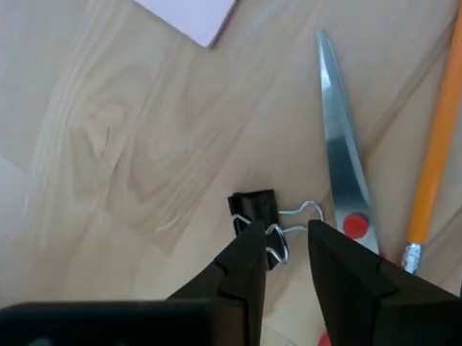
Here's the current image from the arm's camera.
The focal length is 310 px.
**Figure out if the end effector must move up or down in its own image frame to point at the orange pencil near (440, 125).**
Shift up.

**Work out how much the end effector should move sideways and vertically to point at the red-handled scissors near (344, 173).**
Just 2.8 centimeters right and 1.1 centimeters up.

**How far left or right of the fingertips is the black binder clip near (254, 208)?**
Something like 1.0 centimeters left.

